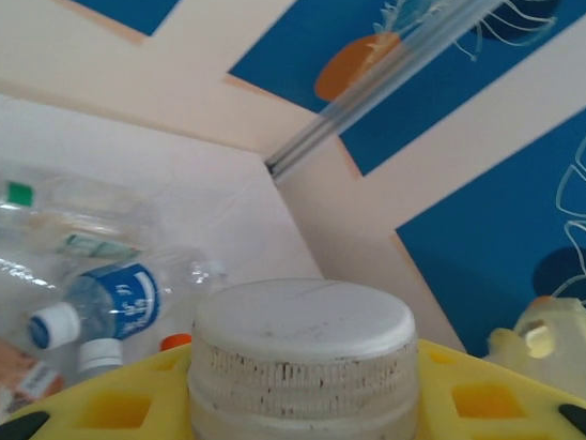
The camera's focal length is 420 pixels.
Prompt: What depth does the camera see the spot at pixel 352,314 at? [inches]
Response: 3.1 in.

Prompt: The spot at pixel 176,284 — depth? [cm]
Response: 38.2 cm.

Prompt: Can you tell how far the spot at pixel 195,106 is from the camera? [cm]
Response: 59.5 cm.

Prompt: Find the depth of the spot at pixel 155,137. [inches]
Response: 22.9 in.

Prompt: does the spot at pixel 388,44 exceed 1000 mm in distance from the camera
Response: No.

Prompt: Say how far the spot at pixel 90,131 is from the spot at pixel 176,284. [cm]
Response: 23.8 cm.

